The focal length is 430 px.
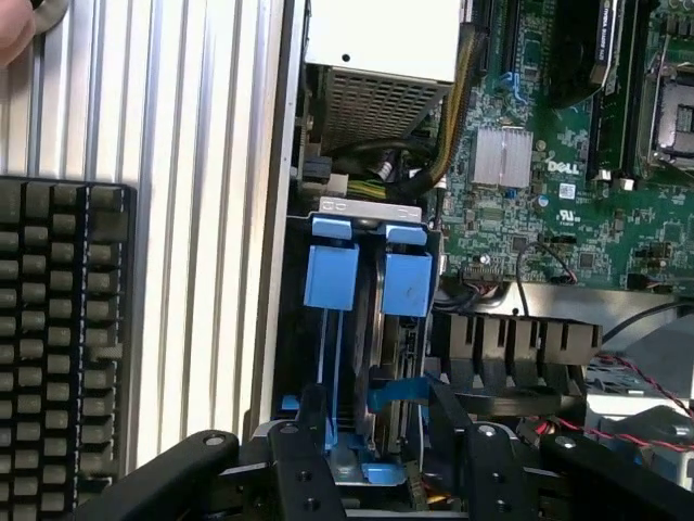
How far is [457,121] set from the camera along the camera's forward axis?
24.7cm

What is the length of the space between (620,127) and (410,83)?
21.9 cm

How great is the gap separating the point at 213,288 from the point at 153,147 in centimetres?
11.8

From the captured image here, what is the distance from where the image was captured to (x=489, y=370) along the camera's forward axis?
0.256 m

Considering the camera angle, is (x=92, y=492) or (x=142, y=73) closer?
(x=92, y=492)

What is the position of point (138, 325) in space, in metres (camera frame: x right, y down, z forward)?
(-0.162, 0.046, 0.330)

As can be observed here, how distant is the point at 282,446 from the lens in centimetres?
9.5

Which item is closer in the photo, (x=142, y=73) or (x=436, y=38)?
(x=436, y=38)

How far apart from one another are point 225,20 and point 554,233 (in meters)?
0.309

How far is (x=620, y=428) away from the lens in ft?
0.786

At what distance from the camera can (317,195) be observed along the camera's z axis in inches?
8.78

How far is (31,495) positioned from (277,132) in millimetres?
315

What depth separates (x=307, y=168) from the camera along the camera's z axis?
19.6 centimetres

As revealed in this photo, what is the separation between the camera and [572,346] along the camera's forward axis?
262 mm

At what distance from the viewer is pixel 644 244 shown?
13.68 inches

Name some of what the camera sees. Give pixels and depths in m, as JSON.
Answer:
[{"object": "disk", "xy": [409, 286], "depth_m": 0.188}]

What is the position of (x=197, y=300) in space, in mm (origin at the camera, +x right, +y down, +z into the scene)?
(-117, 27, 335)
